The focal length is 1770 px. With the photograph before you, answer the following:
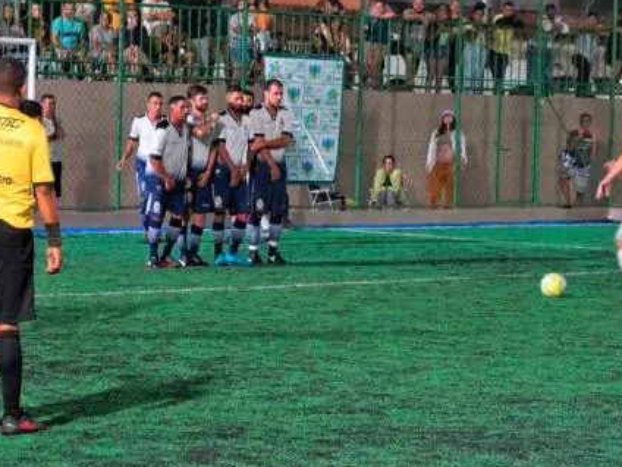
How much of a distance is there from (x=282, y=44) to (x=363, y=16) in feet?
5.80

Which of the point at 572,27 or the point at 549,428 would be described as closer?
the point at 549,428

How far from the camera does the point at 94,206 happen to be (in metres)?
27.1

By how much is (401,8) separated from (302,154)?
1040 centimetres

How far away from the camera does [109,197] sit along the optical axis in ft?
89.5

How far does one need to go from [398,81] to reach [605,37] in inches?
212

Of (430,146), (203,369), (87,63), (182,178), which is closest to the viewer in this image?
(203,369)

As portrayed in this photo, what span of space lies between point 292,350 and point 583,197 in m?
22.1

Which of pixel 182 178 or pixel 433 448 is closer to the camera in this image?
pixel 433 448

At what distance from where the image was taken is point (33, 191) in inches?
370

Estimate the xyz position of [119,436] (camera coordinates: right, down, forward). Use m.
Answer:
(-1.00, 1.06, 9.26)

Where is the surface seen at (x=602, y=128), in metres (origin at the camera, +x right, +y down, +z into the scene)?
(5.72, -2.06, 34.63)

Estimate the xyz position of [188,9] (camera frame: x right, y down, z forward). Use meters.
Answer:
(-1.90, -3.47, 27.45)

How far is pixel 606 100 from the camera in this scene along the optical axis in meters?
34.6

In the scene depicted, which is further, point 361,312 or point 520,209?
point 520,209

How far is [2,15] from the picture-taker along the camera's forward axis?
82.3ft

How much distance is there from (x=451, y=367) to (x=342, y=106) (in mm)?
17502

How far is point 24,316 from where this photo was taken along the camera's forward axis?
9206 millimetres

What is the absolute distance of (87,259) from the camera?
20448 mm

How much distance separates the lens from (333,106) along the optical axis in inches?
1117

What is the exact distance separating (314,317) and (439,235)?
12173 millimetres

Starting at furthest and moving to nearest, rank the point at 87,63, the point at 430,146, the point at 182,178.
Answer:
the point at 430,146, the point at 87,63, the point at 182,178

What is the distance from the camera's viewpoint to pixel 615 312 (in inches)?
631
